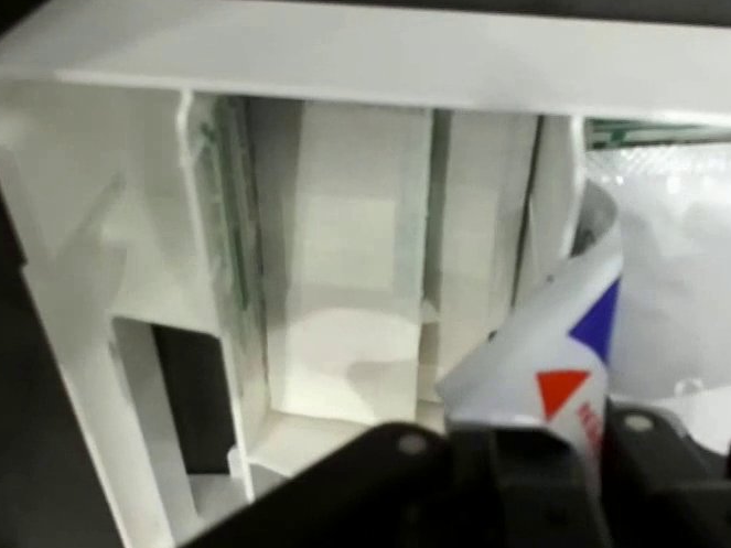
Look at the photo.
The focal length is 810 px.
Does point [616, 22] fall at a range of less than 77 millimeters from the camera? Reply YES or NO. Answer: NO
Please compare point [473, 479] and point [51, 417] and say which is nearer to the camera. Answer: point [473, 479]
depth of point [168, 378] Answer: approximately 244 millimeters
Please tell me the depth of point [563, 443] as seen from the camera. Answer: approximately 120 millimeters
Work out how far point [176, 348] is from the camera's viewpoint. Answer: approximately 238 millimeters
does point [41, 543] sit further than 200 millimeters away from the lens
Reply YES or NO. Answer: YES
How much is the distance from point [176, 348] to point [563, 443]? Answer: approximately 145 millimeters
